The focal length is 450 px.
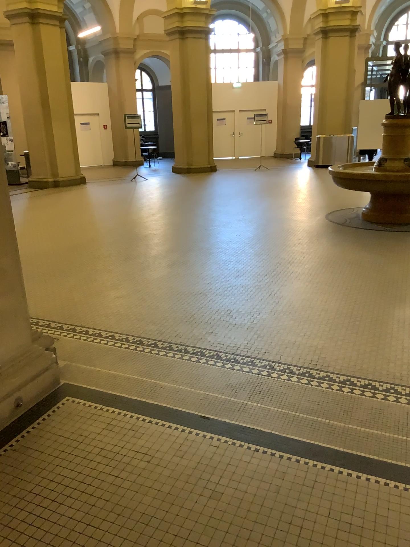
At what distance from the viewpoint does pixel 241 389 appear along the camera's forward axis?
9.04 feet

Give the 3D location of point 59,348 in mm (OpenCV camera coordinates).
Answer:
(-1061, 593, 3336)

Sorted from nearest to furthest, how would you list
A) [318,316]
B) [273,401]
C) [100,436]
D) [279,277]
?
[100,436] → [273,401] → [318,316] → [279,277]

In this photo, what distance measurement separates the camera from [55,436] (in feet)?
7.77

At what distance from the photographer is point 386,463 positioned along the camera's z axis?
2082 mm

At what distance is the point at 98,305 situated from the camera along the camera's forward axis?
4074 mm

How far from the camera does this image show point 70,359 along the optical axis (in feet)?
10.4

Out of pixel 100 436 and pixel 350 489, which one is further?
pixel 100 436

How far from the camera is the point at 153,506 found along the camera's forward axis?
6.27ft

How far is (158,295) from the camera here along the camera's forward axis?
4266 millimetres

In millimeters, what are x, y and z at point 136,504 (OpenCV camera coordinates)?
(-286, 1004, 1926)

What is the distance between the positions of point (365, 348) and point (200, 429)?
1.41 meters

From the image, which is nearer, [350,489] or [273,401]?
[350,489]

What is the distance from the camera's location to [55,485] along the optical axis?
2041 millimetres

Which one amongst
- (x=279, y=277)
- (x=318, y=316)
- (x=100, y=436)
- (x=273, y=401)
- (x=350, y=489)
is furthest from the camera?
(x=279, y=277)

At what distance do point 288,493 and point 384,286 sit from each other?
9.13 feet

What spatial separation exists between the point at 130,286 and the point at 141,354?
139cm

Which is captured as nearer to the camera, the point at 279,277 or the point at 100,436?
the point at 100,436

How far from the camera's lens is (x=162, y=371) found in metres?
2.97

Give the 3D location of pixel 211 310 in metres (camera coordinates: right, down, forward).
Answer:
(0.06, 0.36, 3.91)

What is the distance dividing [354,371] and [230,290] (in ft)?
5.45

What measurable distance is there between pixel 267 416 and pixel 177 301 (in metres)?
1.81

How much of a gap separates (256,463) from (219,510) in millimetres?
320
